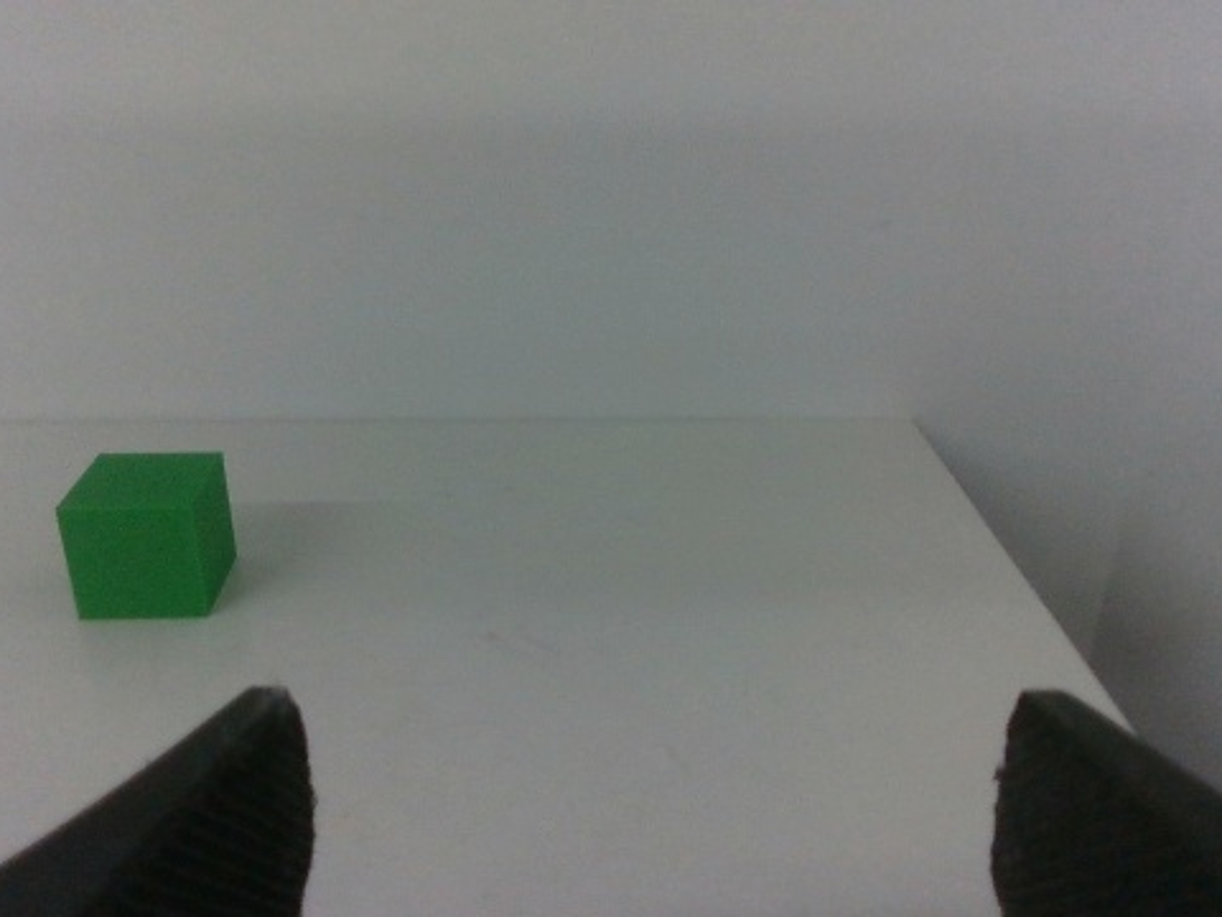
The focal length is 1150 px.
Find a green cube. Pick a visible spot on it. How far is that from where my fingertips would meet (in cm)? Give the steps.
Where the fingertips would meet: at (652, 775), depth: about 11.9 cm
Green cube: at (143, 513), depth: about 44.7 cm
Ahead = object depth - fingertip depth = 44.7 - 11.9 = 32.8 cm
Right of the fingertips: about -17.7 cm
Down from the fingertips: about -1.3 cm
Total distance = sqrt(ahead^2 + right^2 + down^2) = sqrt(32.8^2 + (-17.7)^2 + (-1.3)^2) = 37.3 cm
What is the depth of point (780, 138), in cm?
60.2
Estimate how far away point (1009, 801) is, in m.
0.116
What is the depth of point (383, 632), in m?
0.466
